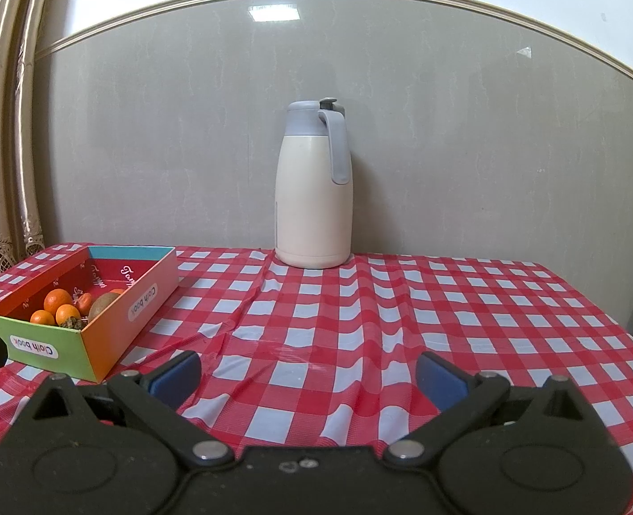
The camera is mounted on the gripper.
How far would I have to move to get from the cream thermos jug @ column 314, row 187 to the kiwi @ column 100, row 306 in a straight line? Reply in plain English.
Estimated: 33.7 centimetres.
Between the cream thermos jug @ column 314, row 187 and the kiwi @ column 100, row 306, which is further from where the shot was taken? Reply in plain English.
The cream thermos jug, it's more distant.
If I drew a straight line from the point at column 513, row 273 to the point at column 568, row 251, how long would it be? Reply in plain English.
They're about 25.1 centimetres apart.
